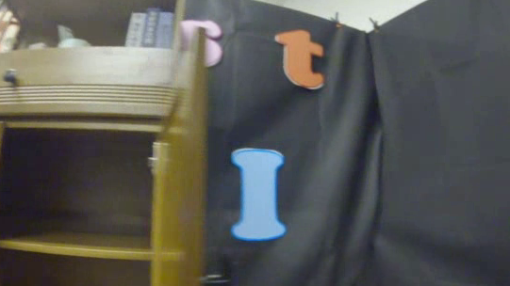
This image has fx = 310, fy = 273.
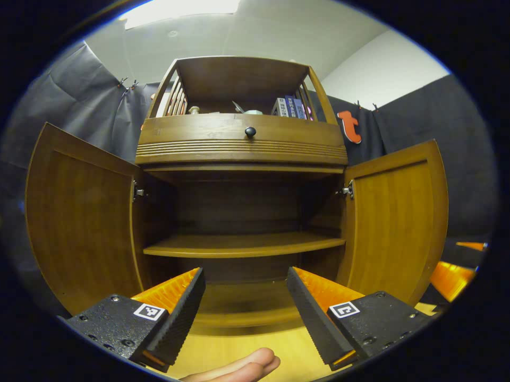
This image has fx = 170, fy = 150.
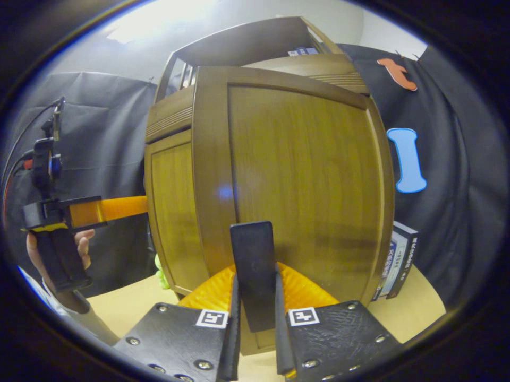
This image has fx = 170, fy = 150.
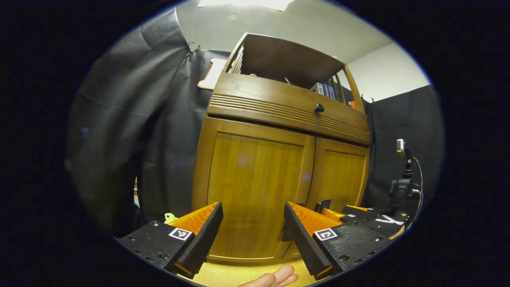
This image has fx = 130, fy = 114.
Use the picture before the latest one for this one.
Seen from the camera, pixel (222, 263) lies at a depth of 122 millimetres.
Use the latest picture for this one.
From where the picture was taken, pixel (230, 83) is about 277 millimetres away.
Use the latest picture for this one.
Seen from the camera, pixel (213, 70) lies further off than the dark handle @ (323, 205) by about 410 millimetres.
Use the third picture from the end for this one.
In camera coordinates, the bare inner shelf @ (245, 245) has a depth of 412 millimetres.
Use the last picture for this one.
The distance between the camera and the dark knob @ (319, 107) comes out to 286 millimetres.
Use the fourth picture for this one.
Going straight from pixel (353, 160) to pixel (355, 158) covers 11 millimetres.
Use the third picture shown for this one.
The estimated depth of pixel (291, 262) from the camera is 138 millimetres.
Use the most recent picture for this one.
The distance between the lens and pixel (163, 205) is 521 millimetres.
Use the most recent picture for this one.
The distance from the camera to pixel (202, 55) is 636 millimetres.
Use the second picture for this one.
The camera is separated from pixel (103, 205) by 201 millimetres.
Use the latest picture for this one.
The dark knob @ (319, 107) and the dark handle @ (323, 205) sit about 276 millimetres from each other.
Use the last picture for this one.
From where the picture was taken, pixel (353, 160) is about 307 millimetres away.
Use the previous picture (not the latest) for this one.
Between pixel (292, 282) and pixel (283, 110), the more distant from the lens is pixel (283, 110).
